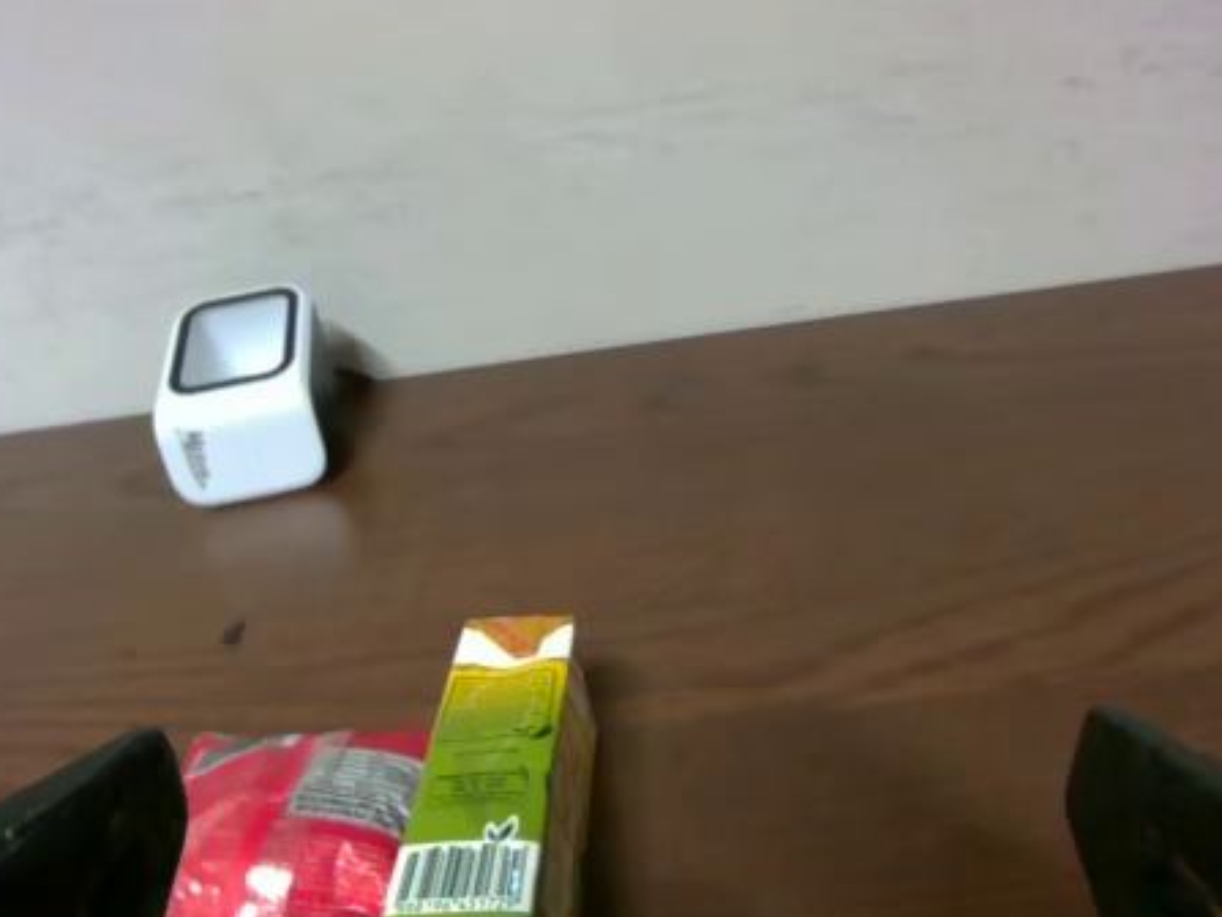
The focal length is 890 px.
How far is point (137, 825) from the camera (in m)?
0.086
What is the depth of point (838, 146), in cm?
54.9
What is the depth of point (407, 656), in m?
0.375
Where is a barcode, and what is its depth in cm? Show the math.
Pixel: (462, 877)
Edge pixels: (395, 878), (532, 875)
Size in the image = sqrt((532 - 395)^2 + (878 - 875)^2) = 137 px
True size: about 3.4 cm
Distance = focal length * true size / size in the image = 890 * 3.4 / 137 = 22.1 cm
